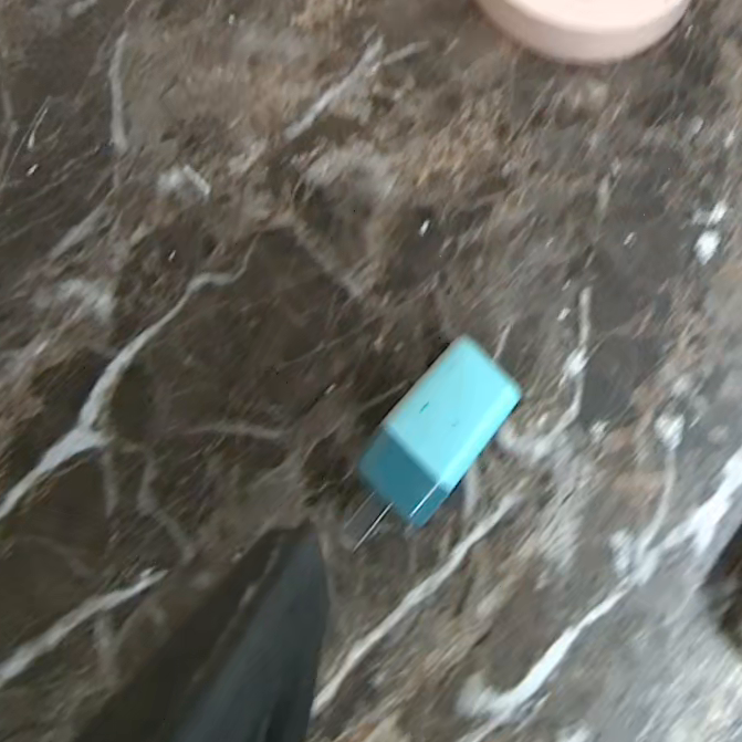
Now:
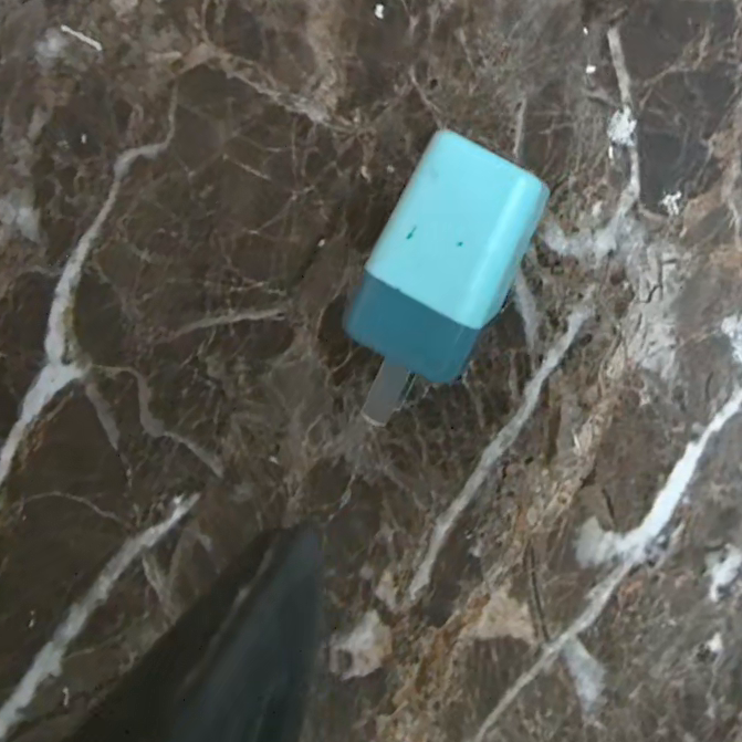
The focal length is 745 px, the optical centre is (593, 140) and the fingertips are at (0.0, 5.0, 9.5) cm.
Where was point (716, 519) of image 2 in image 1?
[573, 698]
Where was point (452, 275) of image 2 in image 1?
[443, 445]
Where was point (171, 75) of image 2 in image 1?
[256, 229]
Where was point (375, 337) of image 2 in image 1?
[378, 478]
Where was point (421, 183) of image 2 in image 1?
[441, 369]
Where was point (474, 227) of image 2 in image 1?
[469, 413]
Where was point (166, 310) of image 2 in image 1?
[190, 408]
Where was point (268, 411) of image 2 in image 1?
[244, 515]
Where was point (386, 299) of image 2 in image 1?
[392, 450]
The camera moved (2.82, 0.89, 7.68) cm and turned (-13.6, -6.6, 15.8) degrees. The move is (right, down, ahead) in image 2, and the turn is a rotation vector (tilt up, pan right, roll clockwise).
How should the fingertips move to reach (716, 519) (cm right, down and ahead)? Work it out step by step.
Match in image 1: (573, 698)
Lens distortion: small, but non-square pixels can throw off triangulation
Depth ≈ 18.8 cm
Right of the camera ≈ 3.1 cm
Down from the camera ≈ 9.0 cm
Offset = (right, down, depth) - fingertips = (3.1, 9.0, 18.8) - (0.0, 5.0, 9.5) = (3.1, 4.0, 9.3) cm
Between the fingers? no
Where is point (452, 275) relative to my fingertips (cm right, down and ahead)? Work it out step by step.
Match in image 1: (443, 445)
Lens distortion: small
Without the rotation = (443, 445) rotated by (13.6, 6.6, -15.8) degrees = (595, 268)
Disparity in x = 595 - 452 = 143 px
Pixels from centre = 595 - 593 = 2 px
Depth = (focal length × move right - pixels from centre × move ahead) / disparity = (745 × 2.82 - 2 × 7.68) / 143 = (2100.9 - 15.36) / 143 = 2085.54 / 143 = 14.6 cm
Right of the camera = (x - centre x) × depth / focal length = (452 - 593) × 14.6 / 745 = -2.8 cm
Down from the camera = (y - centre y) × depth / focal length = (275 - 140) × 14.6 / 745 = 2.6 cm
Offset = (right, down, depth) - fingertips = (-2.8, 2.6, 14.6) - (0.0, 5.0, 9.5) = (-2.8, -2.4, 5.1) cm
Between the fingers? no
